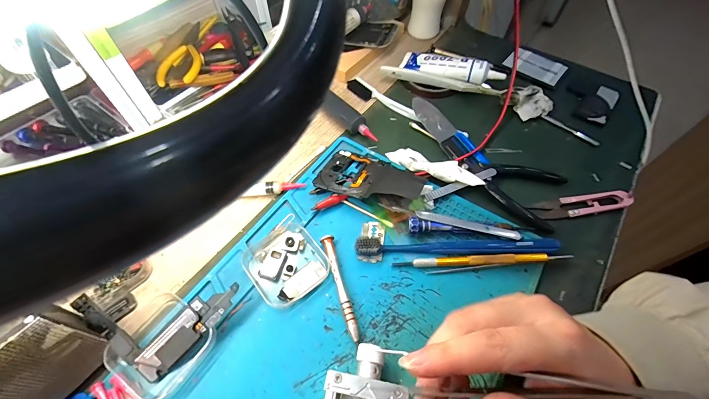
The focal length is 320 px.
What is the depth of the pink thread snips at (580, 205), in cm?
32.2
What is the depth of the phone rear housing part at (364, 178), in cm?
32.7
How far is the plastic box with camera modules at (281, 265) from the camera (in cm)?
28.7
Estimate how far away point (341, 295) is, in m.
0.271
